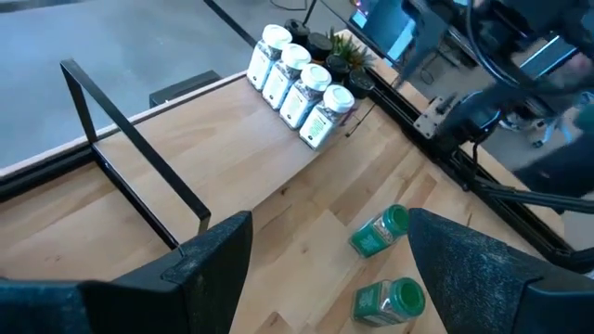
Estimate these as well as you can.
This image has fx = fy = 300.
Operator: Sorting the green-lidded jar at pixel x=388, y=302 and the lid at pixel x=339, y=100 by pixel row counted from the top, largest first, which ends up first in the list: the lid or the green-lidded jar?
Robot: the green-lidded jar
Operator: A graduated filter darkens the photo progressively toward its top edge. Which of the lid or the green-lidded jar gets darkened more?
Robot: the lid
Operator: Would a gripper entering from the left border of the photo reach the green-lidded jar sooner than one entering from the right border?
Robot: no
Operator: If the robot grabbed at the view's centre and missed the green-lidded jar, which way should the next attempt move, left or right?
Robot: right
